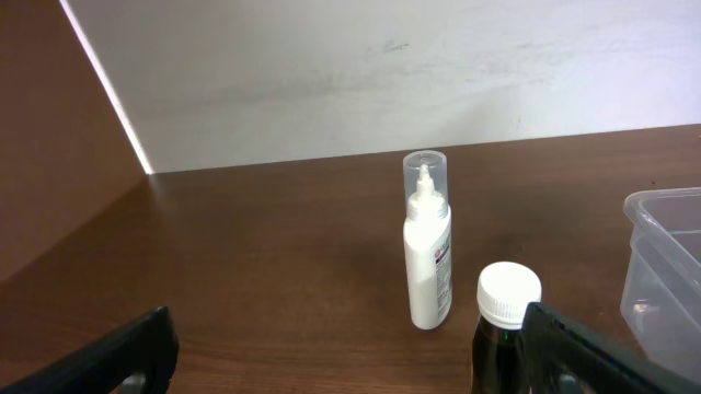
Give your best guess for how wide the white bottle is. (in m)
Answer:
0.033
